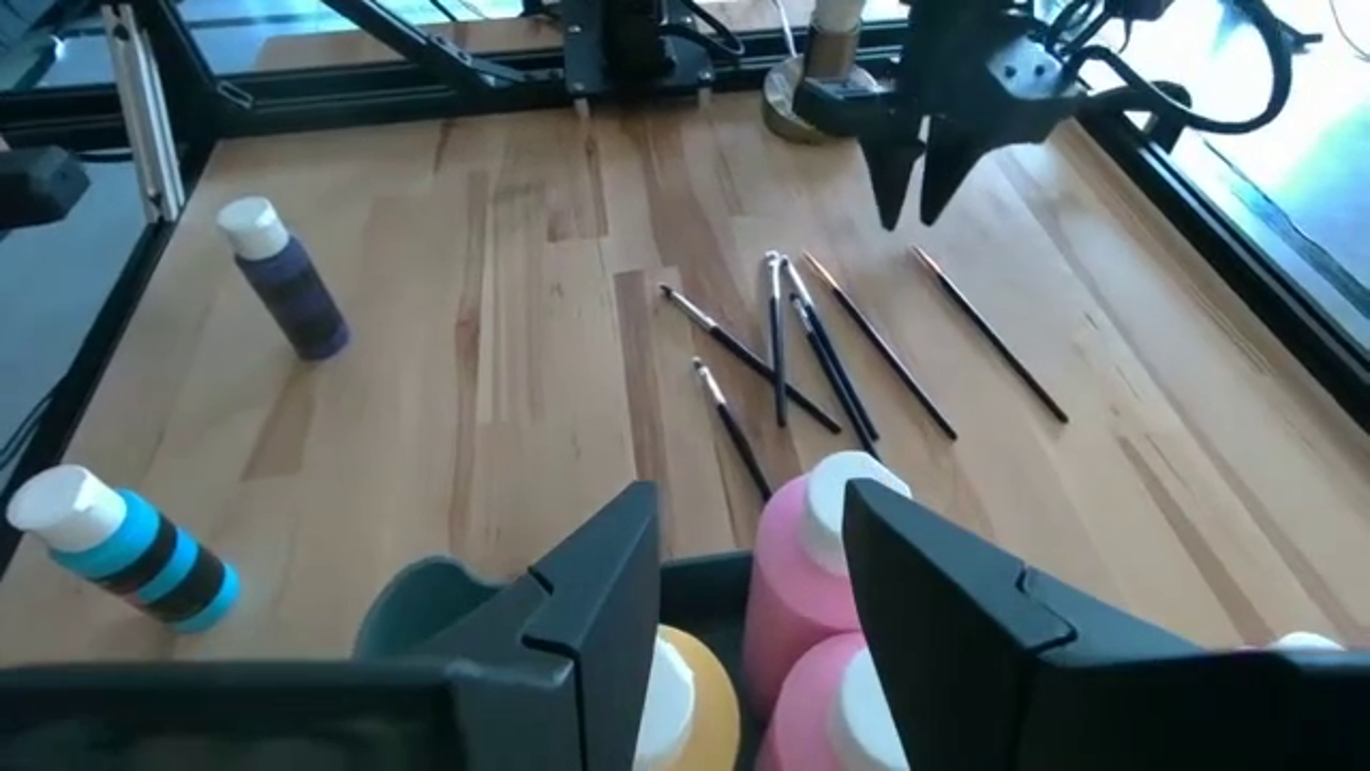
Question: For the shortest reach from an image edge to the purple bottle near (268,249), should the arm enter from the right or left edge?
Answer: Left.

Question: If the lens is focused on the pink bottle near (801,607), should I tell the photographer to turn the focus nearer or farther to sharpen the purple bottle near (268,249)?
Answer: Farther.

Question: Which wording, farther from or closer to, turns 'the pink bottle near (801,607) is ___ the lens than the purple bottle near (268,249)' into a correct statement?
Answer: Closer to.

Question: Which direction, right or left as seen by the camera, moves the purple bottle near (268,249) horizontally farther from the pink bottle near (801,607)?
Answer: Left.

